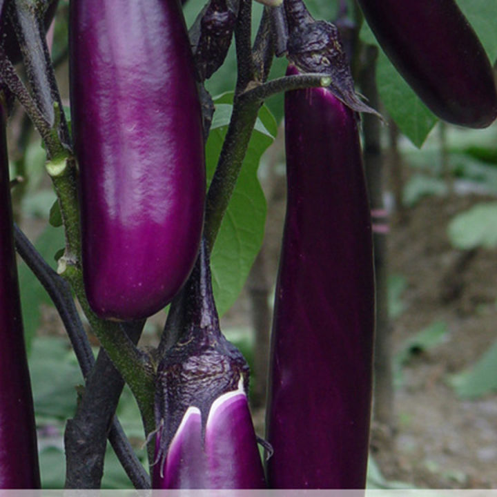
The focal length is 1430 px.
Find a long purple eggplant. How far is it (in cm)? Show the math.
Pixel: (322, 304)
Edges: (318, 487), (325, 90)
Span in pixels = √((325 − 318)² + (487 − 90)²) = 397 px
True span ≈ 19.2 cm
Depth = focal length × true span ÷ span in pixels = 1430 × 19.2 ÷ 397 = 69.2 cm
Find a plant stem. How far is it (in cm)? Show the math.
Pixel: (84, 361)
Edges: (18, 226), (138, 487)
Span in pixels = √((138 − 18)² + (487 − 226)²) = 287 px
True span ≈ 15.8 cm
Depth = focal length × true span ÷ span in pixels = 1430 × 15.8 ÷ 287 = 78.7 cm
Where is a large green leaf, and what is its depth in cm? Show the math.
Pixel: (239, 208)
Edges: (222, 313), (230, 94)
Span in pixels = √((230 − 222)² + (313 − 94)²) = 219 px
True span ≈ 14.7 cm
Depth = focal length × true span ÷ span in pixels = 1430 × 14.7 ÷ 219 = 96.0 cm
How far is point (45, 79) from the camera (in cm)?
68.9
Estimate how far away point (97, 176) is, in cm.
63.7
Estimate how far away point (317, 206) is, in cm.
68.8
